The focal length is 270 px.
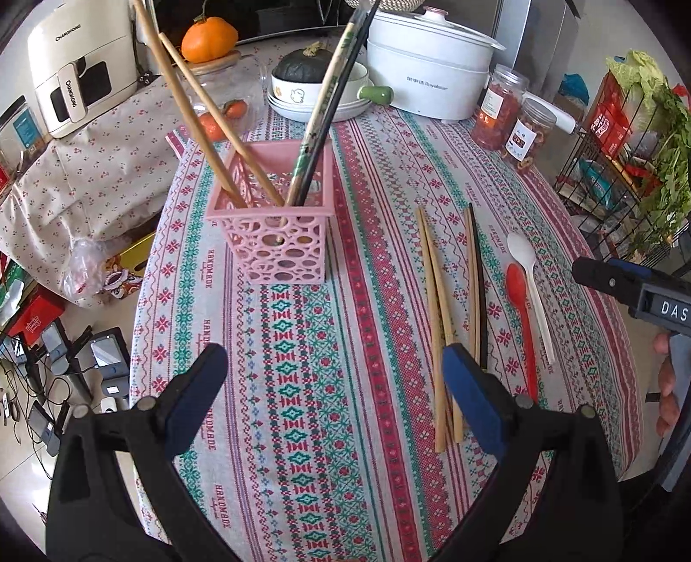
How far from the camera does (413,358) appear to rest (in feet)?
0.664

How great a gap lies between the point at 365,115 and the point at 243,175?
290 mm

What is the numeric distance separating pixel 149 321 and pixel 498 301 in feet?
1.093

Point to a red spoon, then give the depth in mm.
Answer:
(521,312), 217 mm

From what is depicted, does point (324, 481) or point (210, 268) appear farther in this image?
point (210, 268)

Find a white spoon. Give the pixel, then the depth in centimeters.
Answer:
(530, 282), 23.8 centimeters

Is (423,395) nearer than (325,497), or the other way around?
(325,497)

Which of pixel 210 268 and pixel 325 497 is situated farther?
pixel 210 268

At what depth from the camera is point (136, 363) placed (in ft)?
0.583

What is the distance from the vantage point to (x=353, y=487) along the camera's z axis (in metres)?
0.150

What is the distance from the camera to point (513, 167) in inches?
13.41

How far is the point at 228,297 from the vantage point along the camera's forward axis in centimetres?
21.8

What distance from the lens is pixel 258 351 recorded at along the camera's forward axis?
198 mm

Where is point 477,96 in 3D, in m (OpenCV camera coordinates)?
(0.230, -0.311, 0.333)

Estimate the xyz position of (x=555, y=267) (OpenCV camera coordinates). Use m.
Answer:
(0.260, -0.014, 0.253)

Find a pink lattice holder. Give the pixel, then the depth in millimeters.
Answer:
(276, 212), 140 millimeters

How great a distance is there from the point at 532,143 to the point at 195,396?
1.510ft

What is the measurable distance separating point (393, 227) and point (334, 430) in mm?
194

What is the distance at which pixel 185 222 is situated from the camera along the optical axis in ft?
0.819

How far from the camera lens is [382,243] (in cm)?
25.4
